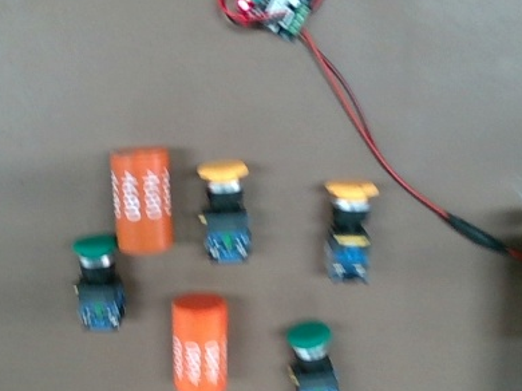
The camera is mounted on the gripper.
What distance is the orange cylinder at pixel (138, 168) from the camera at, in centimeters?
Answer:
Depth: 39.7 centimeters.
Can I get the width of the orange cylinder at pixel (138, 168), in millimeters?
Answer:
Probably around 44 millimeters.
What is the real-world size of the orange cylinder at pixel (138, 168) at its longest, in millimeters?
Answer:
I'd put the orange cylinder at pixel (138, 168) at 83 millimeters.
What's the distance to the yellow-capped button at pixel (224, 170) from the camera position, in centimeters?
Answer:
40.6 centimeters from the camera.
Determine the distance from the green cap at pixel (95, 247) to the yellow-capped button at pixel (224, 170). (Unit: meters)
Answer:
Estimated: 0.124 meters.
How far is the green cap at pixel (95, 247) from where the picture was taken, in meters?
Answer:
I'd estimate 0.430 meters.
